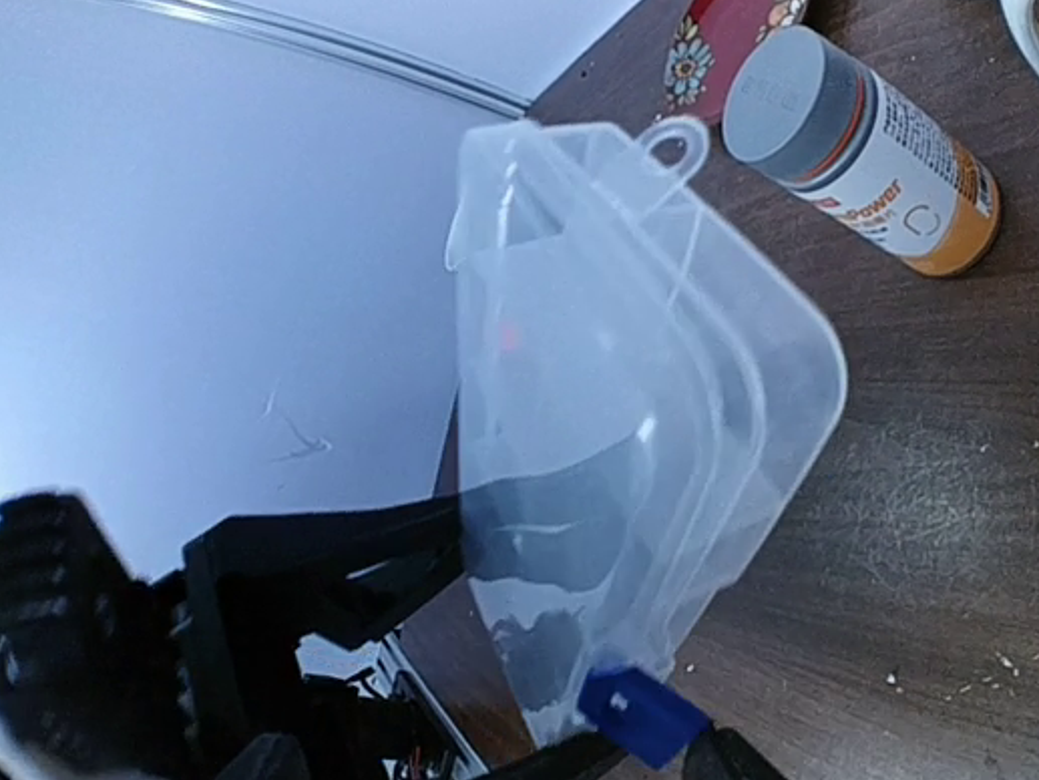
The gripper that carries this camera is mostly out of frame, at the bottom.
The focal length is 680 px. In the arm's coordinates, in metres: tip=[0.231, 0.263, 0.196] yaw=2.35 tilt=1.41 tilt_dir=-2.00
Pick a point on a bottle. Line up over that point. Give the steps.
Bottle: at (816, 119)
Going straight down, the gripper lands at: (495, 770)
Gap right in the picture ≈ 0.073 m
Gap up in the picture ≈ 0.156 m
Picture right, in the arm's axes = (cos(yaw), sin(yaw)) = (cos(2.35), sin(2.35)) = (-0.703, 0.711)
Picture up, in the arm's axes = (-sin(yaw), cos(yaw)) = (-0.711, -0.703)
Move = gap right * picture right + gap up * picture up = 0.073 * (-0.703, 0.711) + 0.156 * (-0.711, -0.703) = (-0.162, -0.058) m
Goal = tip + move = (0.231, 0.263) + (-0.162, -0.058) = (0.069, 0.205) m
Distance to move = sqrt((-0.162)^2 + (-0.058)^2) = 0.172 m
Lined up to begin with (within 0.02 m)? 0.172 >= 0.02, so no
